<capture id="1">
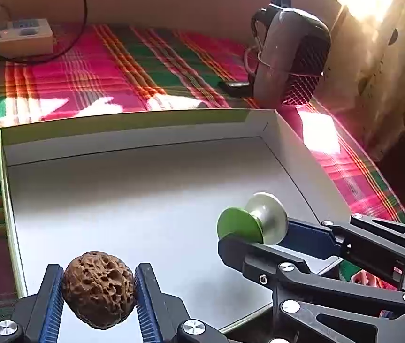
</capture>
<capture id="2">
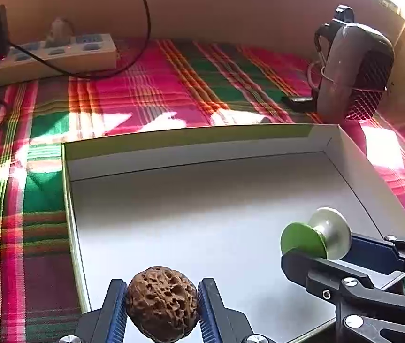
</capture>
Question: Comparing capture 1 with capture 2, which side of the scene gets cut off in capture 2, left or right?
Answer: Right.

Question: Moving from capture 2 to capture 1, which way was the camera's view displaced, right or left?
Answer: Right.

